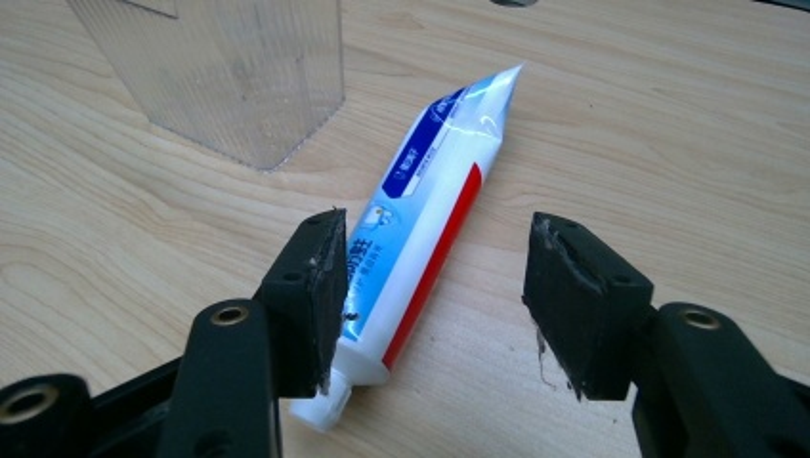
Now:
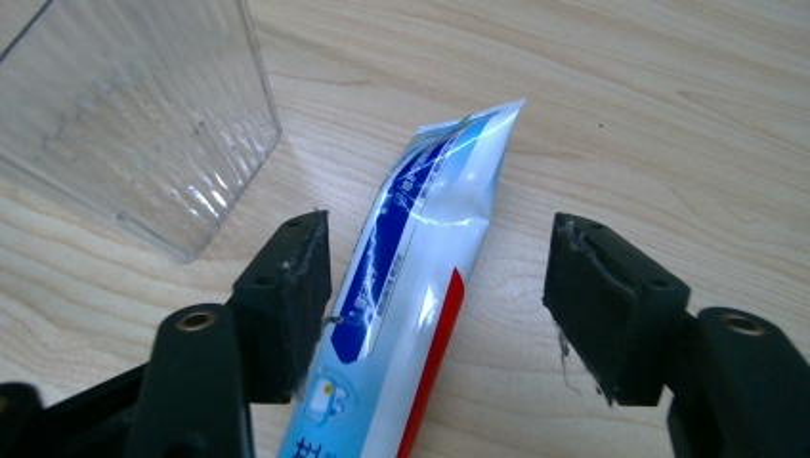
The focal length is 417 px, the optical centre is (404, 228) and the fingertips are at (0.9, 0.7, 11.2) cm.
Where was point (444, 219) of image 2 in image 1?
[468, 129]
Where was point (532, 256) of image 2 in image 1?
[536, 182]
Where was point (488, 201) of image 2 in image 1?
[499, 126]
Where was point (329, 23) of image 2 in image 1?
[383, 41]
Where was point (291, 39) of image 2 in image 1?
[355, 49]
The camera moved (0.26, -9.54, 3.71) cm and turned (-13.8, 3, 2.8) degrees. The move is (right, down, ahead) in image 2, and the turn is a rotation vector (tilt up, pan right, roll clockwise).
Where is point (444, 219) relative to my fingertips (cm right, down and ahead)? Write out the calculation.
Same point in image 1: (468, 129)
Lens distortion: small
Corrected for the turn = (468, 129) rotated by (13.8, -3, -2.8) degrees = (443, 12)
Parallax in y = 12 − 219 = -207 px
Pixels from centre = 12 − 228 = -216 px
Depth = (focal length × move down − pixels from centre × move ahead) / parallax = (417 × (-9.54) − (-216) × 3.71) / (-207) = (-3978.18 − (-801.36)) / (-207) = -3176.82 / (-207) = 15.3 cm
Right of the camera = (x − centre x) × depth / focal length = (444 − 404) × 15.3 / 417 = 1.5 cm
Down from the camera = (y − centre y) × depth / focal length = (219 − 228) × 15.3 / 417 = -0.3 cm
Offset = (right, down, depth) − fingertips = (1.5, -0.3, 15.3) − (0.9, 0.7, 11.2) = (0.6, -1.0, 4.1) cm
Is that point where the fingertips would close? no
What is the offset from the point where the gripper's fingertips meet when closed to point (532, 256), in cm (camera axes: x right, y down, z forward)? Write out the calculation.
Same point in image 1: (536, 182)
Lens distortion: small
Corrected for the turn = (536, 182) rotated by (13.8, -3, -2.8) degrees = (514, 71)
Parallax in y = 71 − 256 = -185 px
Pixels from centre = 71 − 228 = -157 px
Depth = (focal length × move down − pixels from centre × move ahead) / parallax = (417 × (-9.54) − (-157) × 3.71) / (-185) = (-3978.18 − (-582.47)) / (-185) = -3395.71 / (-185) = 18.4 cm
Right of the camera = (x − centre x) × depth / focal length = (532 − 404) × 18.4 / 417 = 5.6 cm
Down from the camera = (y − centre y) × depth / focal length = (256 − 228) × 18.4 / 417 = 1.2 cm
Offset = (right, down, depth) − fingertips = (5.6, 1.2, 18.4) − (0.9, 0.7, 11.2) = (4.7, 0.5, 7.2) cm
Is that point where the fingertips would close? no
